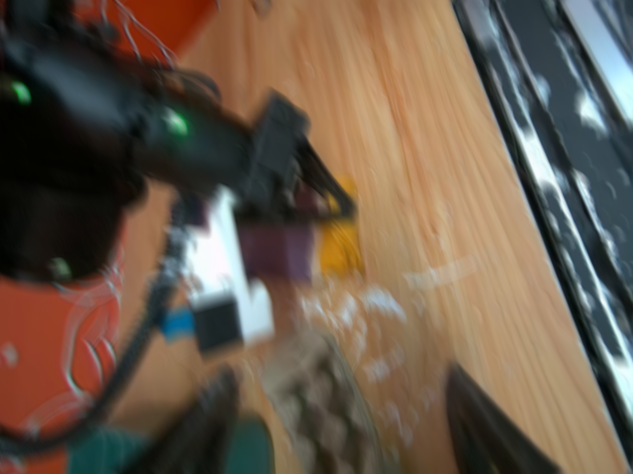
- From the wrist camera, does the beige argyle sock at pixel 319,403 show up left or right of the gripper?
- Left.
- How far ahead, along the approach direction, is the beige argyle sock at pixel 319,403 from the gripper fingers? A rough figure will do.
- About 8 centimeters.
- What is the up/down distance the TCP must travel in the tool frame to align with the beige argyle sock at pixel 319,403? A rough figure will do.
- 13 centimeters down.
